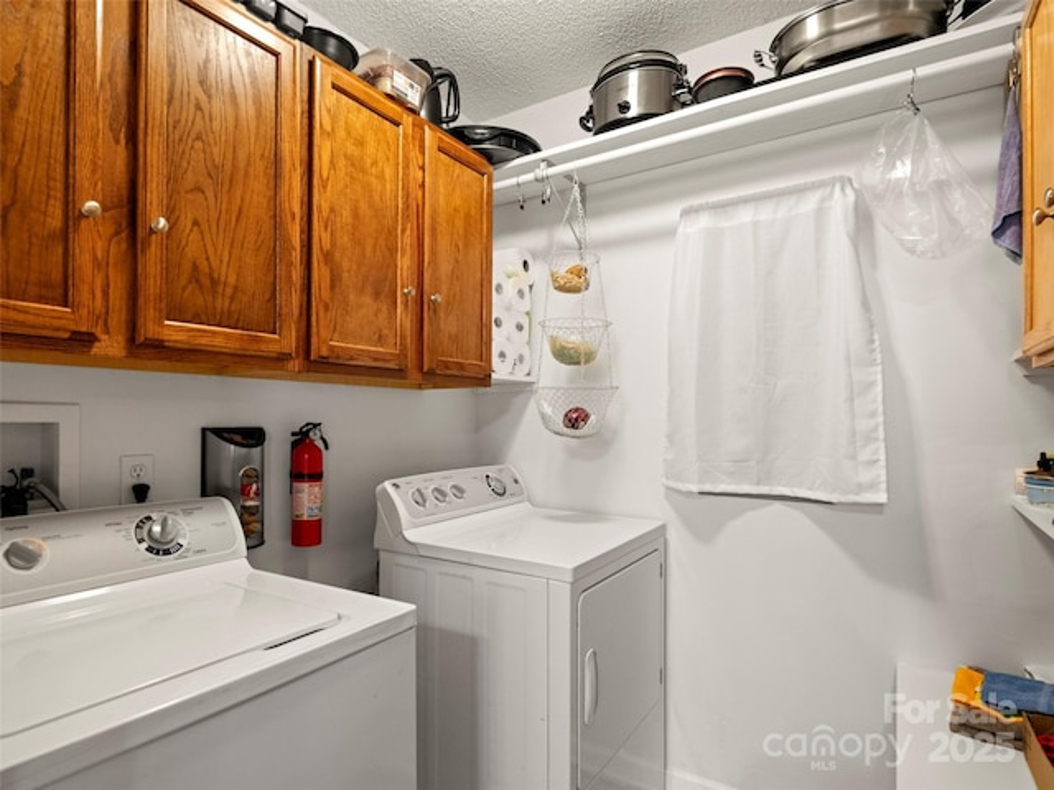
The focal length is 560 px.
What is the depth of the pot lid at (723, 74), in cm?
178.4
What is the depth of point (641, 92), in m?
1.913
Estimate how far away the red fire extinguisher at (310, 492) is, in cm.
174.8
